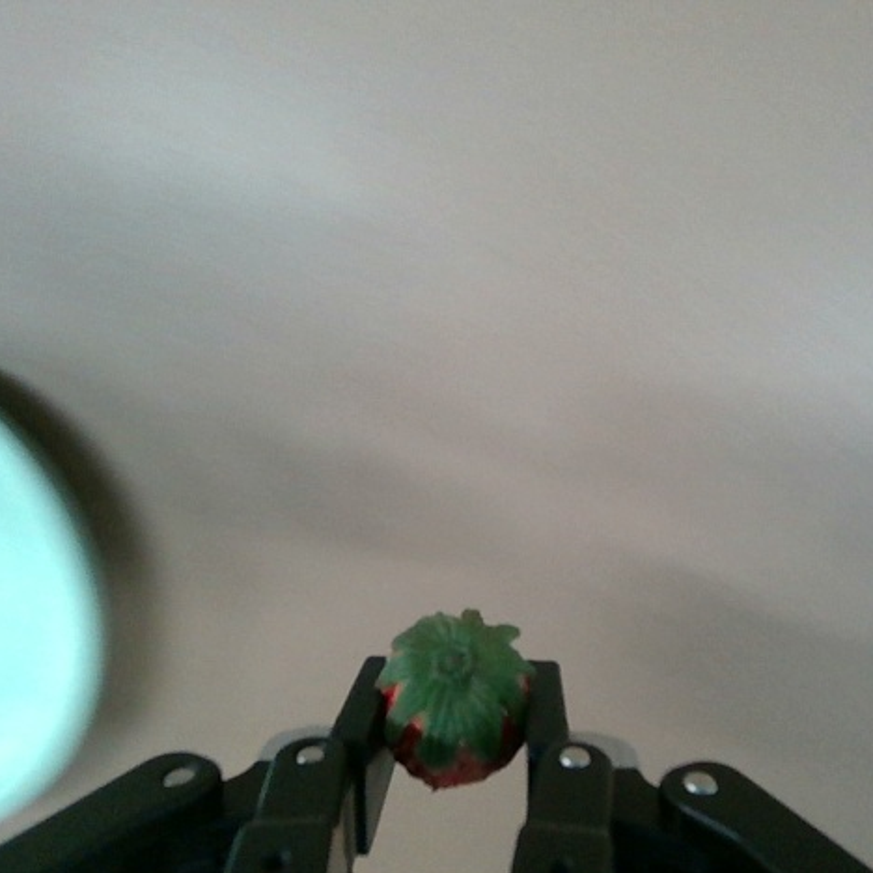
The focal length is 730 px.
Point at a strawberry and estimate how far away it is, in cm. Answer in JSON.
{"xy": [452, 681], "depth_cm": 13.2}
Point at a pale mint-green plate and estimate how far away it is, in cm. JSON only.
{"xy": [0, 586], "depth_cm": 28.0}
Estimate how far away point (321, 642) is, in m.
0.277
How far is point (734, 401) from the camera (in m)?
0.244
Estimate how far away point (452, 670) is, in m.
0.134
